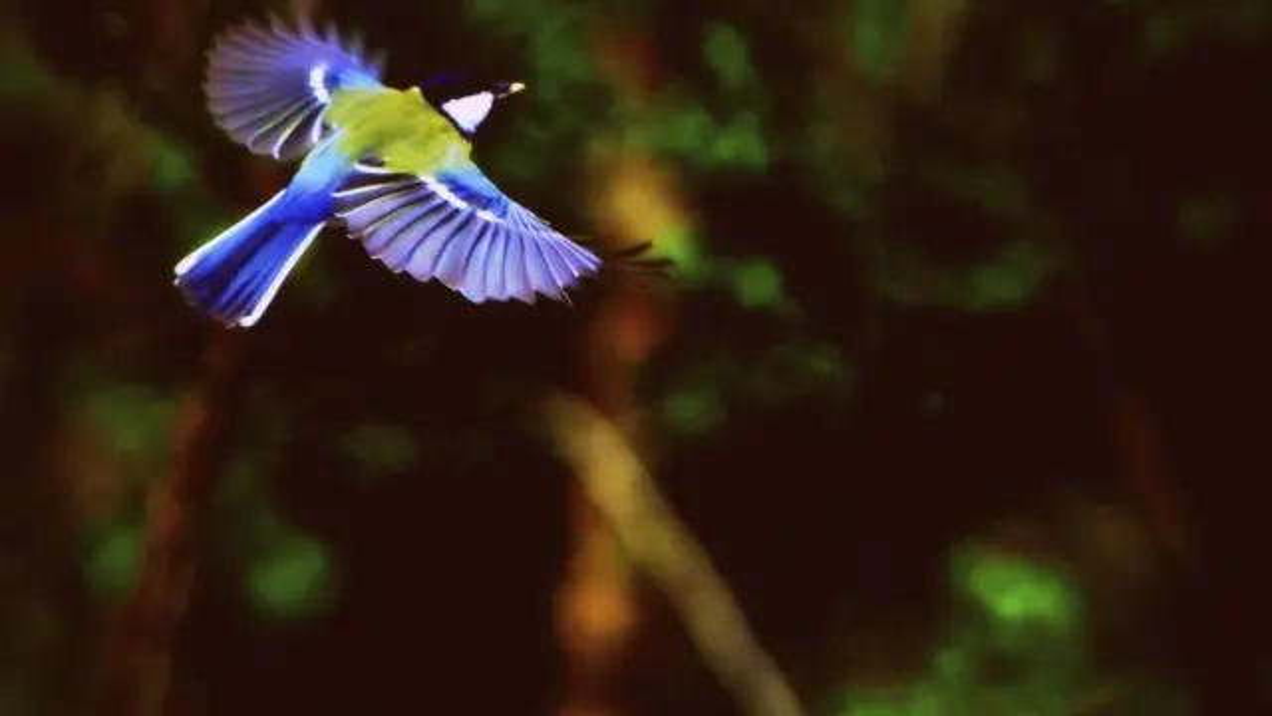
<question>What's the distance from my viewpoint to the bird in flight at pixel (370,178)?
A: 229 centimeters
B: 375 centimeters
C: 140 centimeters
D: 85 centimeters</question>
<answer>D: 85 centimeters</answer>
